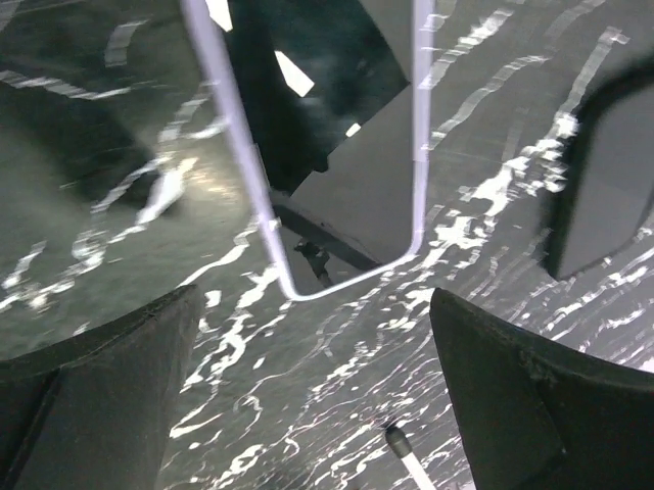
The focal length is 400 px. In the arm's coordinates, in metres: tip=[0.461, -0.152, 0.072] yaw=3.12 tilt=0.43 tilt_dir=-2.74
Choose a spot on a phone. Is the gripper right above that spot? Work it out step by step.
Phone: at (319, 82)
Where the gripper would land: (274, 224)
Offset right in the image ≈ 0.021 m
Offset up in the image ≈ 0.062 m
Image right, in the arm's axes = (cos(yaw), sin(yaw)) = (cos(3.12), sin(3.12)) = (-1.000, 0.022)
Image up, in the arm's axes = (-sin(yaw), cos(yaw)) = (-0.022, -1.000)
Move = offset right × image right + offset up × image up = 0.021 × (-1.000, 0.022) + 0.062 × (-0.022, -1.000) = (-0.022, -0.062) m
Goal = tip + move = (0.461, -0.152) + (-0.022, -0.062) = (0.439, -0.214) m
Distance to move = √((-0.022)² + (-0.062)²) = 0.066 m
Lined up (within 0.02 m)? 0.066 ≥ 0.02, so no
